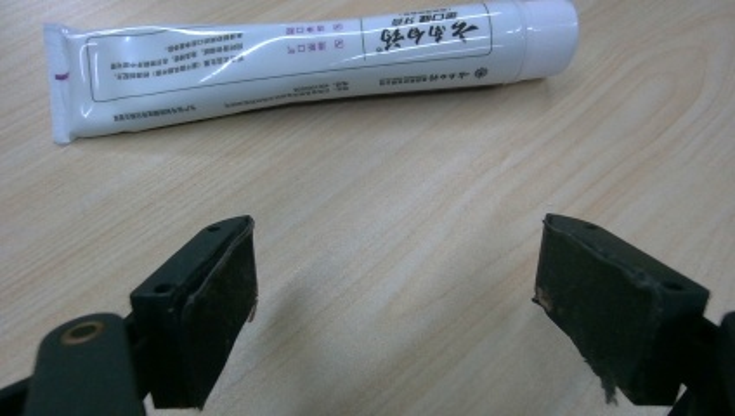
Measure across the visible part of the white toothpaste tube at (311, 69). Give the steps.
Actual size ~ 20.0 cm
Edge pixels: (51, 84), (570, 56)
Apparent size = sqrt((570 - 51)**2 + (84 - 56)**2) = 520 px
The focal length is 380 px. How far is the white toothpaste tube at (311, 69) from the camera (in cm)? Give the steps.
Depth = focal length * actual size / apparent size = 380 * 20.0 / 520 = 14.6 cm
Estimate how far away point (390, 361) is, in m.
0.107
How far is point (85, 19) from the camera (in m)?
0.182
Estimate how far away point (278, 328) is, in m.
0.112
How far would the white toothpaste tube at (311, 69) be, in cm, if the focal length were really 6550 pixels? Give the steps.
Depth = focal length * actual size / apparent size = 6550 * 20.0 / 520 = 251.9 cm
